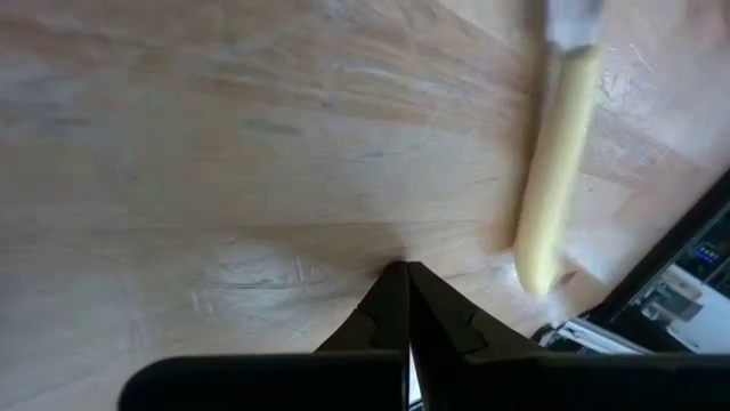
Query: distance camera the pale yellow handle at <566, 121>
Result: Close to 10.2 cm.
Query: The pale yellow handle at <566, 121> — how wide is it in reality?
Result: About 1.4 cm.
